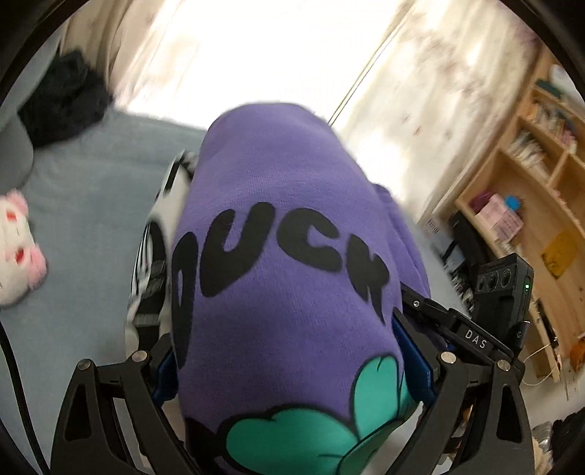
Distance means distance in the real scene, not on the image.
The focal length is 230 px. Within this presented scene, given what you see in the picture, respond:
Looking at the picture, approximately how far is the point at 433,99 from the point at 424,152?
292 mm

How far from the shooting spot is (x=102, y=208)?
292mm

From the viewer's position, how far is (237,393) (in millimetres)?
55

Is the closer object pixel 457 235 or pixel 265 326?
pixel 265 326

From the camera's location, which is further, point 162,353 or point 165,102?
point 165,102

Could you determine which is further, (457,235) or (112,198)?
(457,235)

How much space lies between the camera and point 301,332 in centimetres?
6.1

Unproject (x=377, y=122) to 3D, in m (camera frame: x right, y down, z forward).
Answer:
(0.382, -0.558, 0.839)

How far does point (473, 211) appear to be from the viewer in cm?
100.8

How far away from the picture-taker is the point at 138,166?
398 millimetres

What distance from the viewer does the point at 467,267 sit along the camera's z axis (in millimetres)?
976

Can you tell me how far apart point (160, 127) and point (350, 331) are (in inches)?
30.18

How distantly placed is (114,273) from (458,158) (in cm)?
140.4

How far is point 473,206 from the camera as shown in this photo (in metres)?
1.022

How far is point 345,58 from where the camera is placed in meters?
0.618

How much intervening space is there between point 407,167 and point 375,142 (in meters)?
0.247

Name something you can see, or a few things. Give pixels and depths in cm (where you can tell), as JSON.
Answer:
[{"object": "grey-blue bed cover", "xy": [91, 205]}, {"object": "folded purple sweatshirt", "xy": [285, 227], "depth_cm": 7.7}, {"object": "dark garment", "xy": [66, 106]}, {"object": "wooden bookshelf", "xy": [530, 190]}]

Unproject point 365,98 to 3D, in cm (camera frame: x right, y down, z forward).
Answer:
(31.2, -63.0, 75.4)
